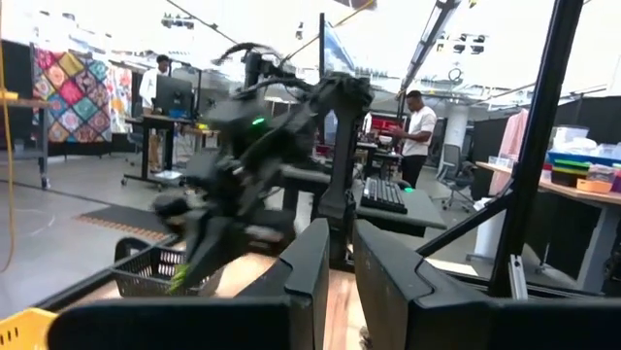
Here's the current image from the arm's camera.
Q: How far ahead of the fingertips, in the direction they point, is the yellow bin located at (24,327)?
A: ~18.0 centimetres.
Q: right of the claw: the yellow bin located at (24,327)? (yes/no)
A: No.
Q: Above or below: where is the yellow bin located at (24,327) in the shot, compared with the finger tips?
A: Below.
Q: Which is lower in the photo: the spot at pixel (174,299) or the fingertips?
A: The spot at pixel (174,299).
